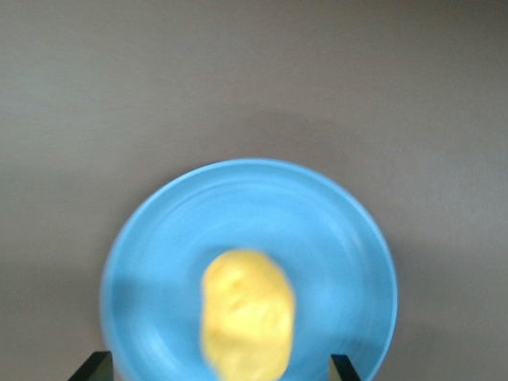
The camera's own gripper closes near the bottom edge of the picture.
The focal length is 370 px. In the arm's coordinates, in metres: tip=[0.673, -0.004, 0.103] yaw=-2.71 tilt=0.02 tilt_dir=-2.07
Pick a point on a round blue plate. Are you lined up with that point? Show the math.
Round blue plate: at (280, 208)
Going straight down, the gripper lands at: (227, 316)
Error right in the image ≈ 0.036 m
Error up in the image ≈ 0.062 m
Image right, in the arm's axes = (cos(yaw), sin(yaw)) = (cos(-2.71), sin(-2.71)) = (-0.908, -0.418)
Image up, in the arm's axes = (-sin(yaw), cos(yaw)) = (0.418, -0.908)
Move = error right × image right + error up × image up = 0.036 × (-0.908, -0.418) + 0.062 × (0.418, -0.908) = (-0.007, -0.071) m
New position = tip + move = (0.673, -0.004) + (-0.007, -0.071) = (0.666, -0.075) m
Length of the move = √((-0.007)² + (-0.071)²) = 0.071 m
Lined up (within 0.02 m)? 0.071 ≥ 0.02, so no
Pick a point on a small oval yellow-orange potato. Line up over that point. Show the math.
Small oval yellow-orange potato: at (248, 294)
Going straight down, the gripper lands at: (227, 316)
Error right in the image ≈ 0.013 m
Error up in the image ≈ 0.013 m
Image right, in the arm's axes = (cos(yaw), sin(yaw)) = (cos(-2.71), sin(-2.71)) = (-0.908, -0.418)
Image up, in the arm's axes = (-sin(yaw), cos(yaw)) = (0.418, -0.908)
Move = error right × image right + error up × image up = 0.013 × (-0.908, -0.418) + 0.013 × (0.418, -0.908) = (-0.006, -0.017) m
New position = tip + move = (0.673, -0.004) + (-0.006, -0.017) = (0.667, -0.021) m
Length of the move = √((-0.006)² + (-0.017)²) = 0.018 m
Lined up already (within 0.02 m)? 0.018 < 0.02, so yes
